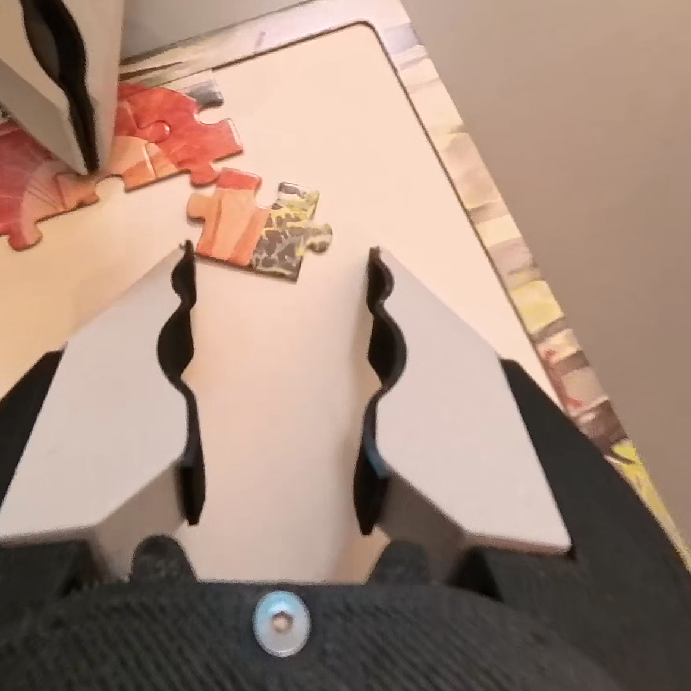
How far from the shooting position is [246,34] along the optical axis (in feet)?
0.524

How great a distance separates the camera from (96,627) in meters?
0.050

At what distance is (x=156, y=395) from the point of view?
80 mm

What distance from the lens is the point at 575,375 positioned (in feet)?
0.529

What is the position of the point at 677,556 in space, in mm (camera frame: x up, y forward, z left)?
(-25, 70, -40)

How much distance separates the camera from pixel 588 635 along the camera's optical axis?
0.061 m

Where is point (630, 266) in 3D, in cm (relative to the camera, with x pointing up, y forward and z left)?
(2.8, 16.9, -8.9)

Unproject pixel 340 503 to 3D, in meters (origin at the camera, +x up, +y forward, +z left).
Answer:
(-0.044, 0.146, 0.004)

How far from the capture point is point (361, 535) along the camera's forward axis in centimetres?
14.5

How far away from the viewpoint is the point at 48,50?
0.476ft

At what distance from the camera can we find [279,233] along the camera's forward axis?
0.153 metres

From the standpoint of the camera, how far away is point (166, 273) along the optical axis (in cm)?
10.9
